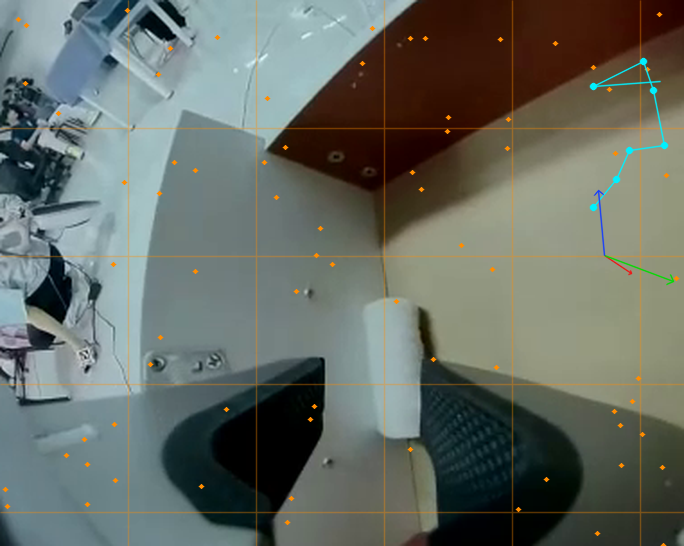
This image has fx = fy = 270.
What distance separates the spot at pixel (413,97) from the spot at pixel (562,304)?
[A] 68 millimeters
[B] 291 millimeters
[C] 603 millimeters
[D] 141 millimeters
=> [D]
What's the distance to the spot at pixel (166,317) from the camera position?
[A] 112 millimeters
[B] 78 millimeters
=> [A]
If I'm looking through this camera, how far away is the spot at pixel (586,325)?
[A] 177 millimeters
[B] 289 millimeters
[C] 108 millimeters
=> [C]
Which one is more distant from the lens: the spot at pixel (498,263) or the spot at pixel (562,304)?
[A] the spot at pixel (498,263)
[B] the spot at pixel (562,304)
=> [A]
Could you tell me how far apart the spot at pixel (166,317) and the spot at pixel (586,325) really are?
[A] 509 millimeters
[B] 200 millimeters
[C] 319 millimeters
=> [B]
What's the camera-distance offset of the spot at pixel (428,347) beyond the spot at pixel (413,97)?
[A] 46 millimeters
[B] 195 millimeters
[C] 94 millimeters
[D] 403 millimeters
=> [A]
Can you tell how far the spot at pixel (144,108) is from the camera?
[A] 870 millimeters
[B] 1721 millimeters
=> [B]
